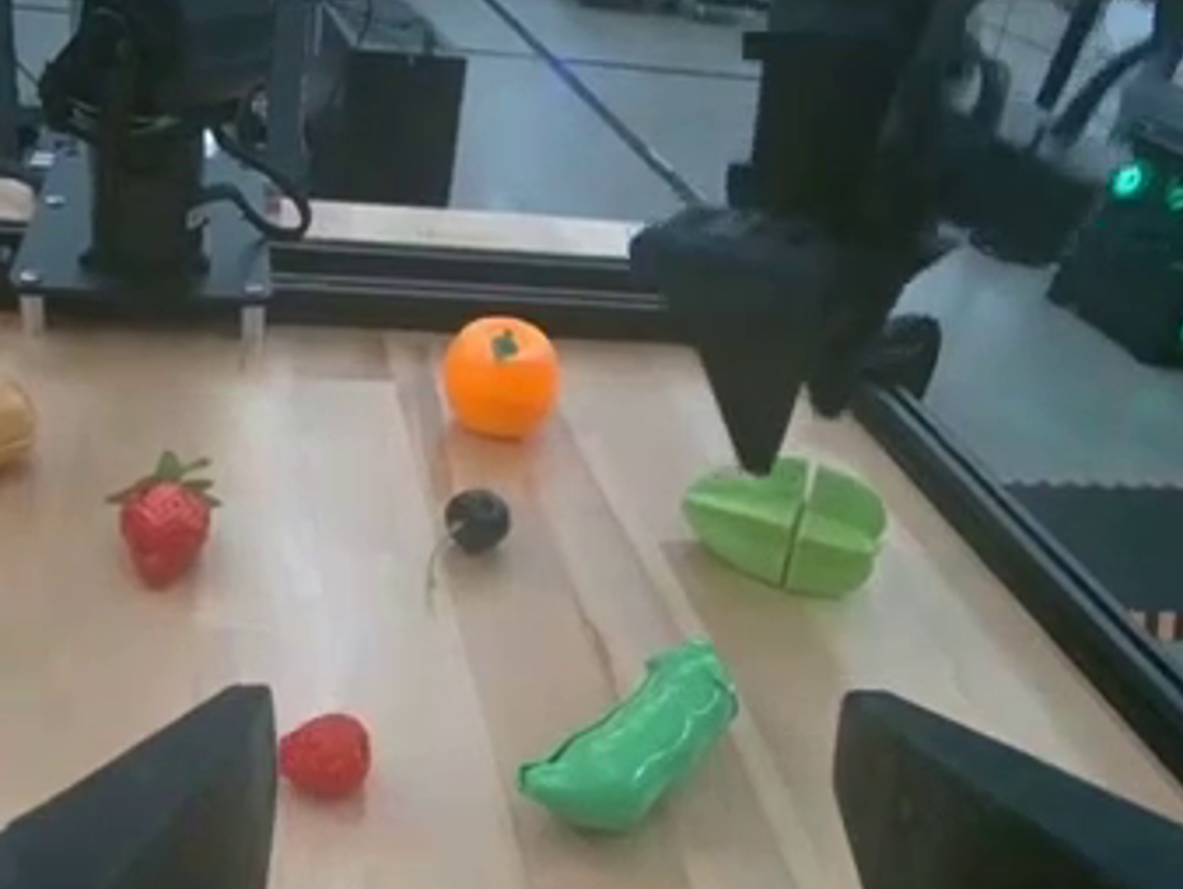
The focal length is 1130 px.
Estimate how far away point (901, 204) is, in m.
0.363
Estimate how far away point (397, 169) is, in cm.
232.7
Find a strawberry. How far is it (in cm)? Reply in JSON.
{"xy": [166, 502], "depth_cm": 40.3}
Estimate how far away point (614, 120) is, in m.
3.616
